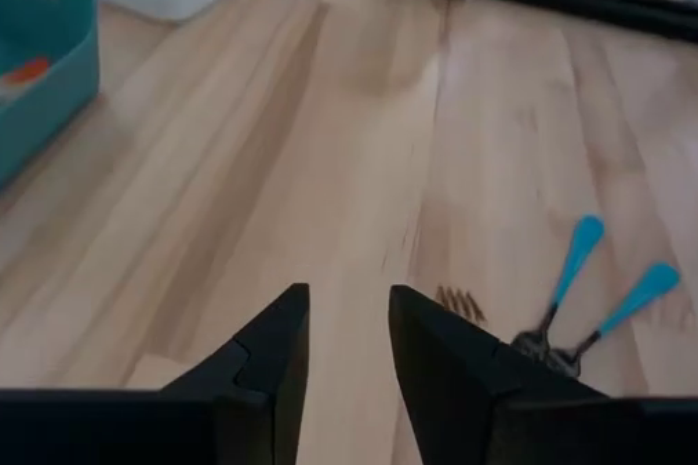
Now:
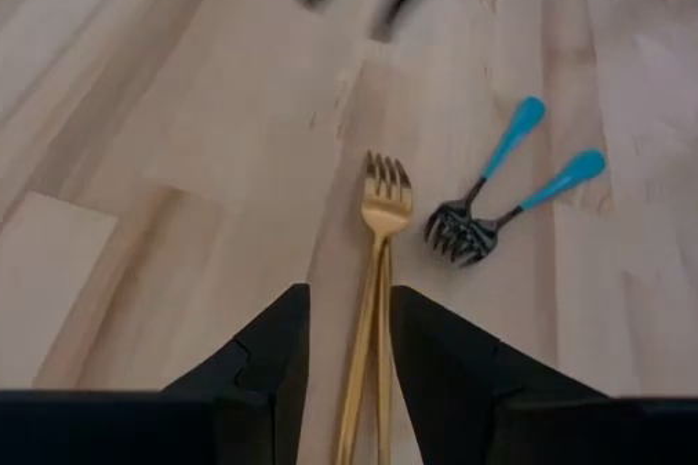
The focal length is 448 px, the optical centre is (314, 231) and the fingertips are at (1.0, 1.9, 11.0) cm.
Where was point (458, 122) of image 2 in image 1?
[520, 248]
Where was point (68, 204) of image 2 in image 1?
[172, 362]
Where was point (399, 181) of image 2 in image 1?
[473, 313]
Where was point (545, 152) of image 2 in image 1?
[612, 270]
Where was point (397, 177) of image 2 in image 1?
[471, 309]
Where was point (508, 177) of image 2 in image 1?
[579, 300]
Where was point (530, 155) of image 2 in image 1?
[597, 275]
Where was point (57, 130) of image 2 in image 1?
[163, 290]
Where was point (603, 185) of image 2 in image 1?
[681, 299]
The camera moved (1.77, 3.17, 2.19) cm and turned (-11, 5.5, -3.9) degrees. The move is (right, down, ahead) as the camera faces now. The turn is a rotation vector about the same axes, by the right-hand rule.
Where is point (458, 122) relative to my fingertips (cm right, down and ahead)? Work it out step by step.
Same point in image 1: (520, 248)
Lens distortion: small
With the camera's turn undone = (520, 248) rotated by (11, -5.5, 3.9) degrees = (473, 175)
Shift in y = 175 - 122 = 53 px
Pixels from centre = 175 - 231 = -56 px
Depth = (focal length × move down - pixels from centre × move ahead) / shift = (448 × 3.17 - (-56) × 2.19) / 53 = (1420.16 - (-122.64)) / 53 = 1542.8 / 53 = 29.1 cm
Right of the camera = (x - centre x) × depth / focal length = (458 - 314) × 29.1 / 448 = 9.4 cm
Down from the camera = (y - centre y) × depth / focal length = (122 - 231) × 29.1 / 448 = -7.1 cm
From the fingertips = (right, down, depth) - fingertips = (9.4, -7.1, 29.1) - (1.0, 1.9, 11.0) = (8.4, -9.0, 18.1) cm
Between the fingers? no
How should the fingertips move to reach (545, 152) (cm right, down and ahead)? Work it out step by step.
Same point in image 1: (612, 270)
Lens distortion: small
With the camera's turn undone = (612, 270) rotated by (11, -5.5, 3.9) degrees = (553, 202)
Shift in y = 202 - 152 = 50 px
Pixels from centre = 202 - 231 = -29 px
Depth = (focal length × move down - pixels from centre × move ahead) / shift = (448 × 3.17 - (-29) × 2.19) / 50 = (1420.16 - (-63.51)) / 50 = 1483.67 / 50 = 29.7 cm
Right of the camera ≈ 15.5 cm
Down from the camera ≈ -5.3 cm
From the fingertips = (right, down, depth) - fingertips = (15.5, -5.3, 29.7) - (1.0, 1.9, 11.0) = (14.5, -7.2, 18.7) cm
Between the fingers? no
